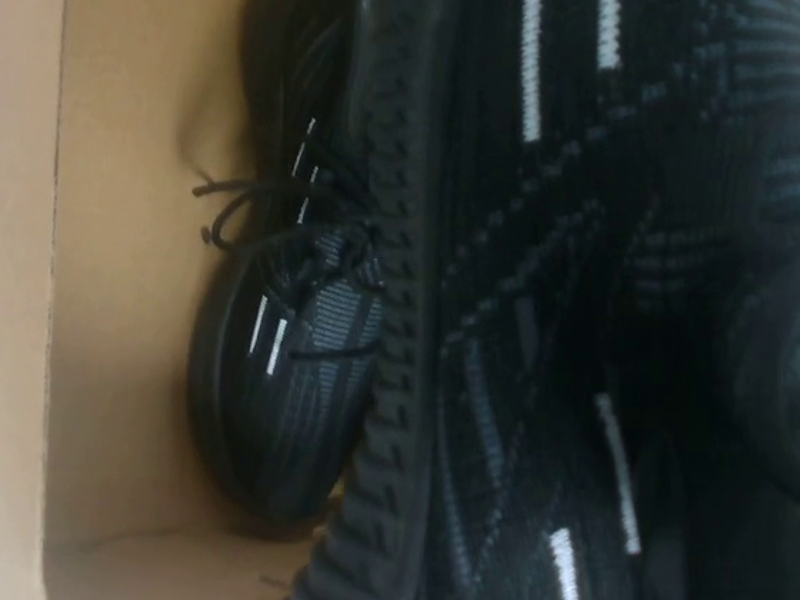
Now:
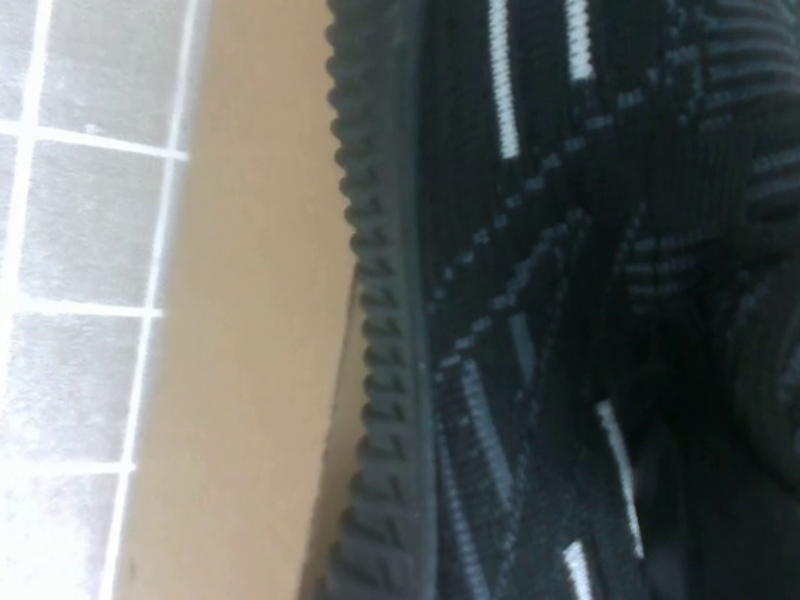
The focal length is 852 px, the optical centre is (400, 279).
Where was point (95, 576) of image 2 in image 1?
out of view
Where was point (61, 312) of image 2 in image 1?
out of view
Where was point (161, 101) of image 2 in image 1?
out of view
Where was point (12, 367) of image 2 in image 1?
out of view
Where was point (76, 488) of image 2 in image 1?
out of view
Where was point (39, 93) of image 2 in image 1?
out of view
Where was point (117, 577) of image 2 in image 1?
out of view
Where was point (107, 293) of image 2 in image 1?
out of view
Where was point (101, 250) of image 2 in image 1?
out of view
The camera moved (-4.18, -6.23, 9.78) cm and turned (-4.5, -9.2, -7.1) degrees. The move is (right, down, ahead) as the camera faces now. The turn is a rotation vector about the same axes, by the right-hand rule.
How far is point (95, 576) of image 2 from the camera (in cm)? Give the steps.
In image 1: out of view, so can't triangulate
Depth ≈ 26.7 cm
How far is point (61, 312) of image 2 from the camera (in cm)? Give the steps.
In image 1: out of view, so can't triangulate
Depth ≈ 24.9 cm
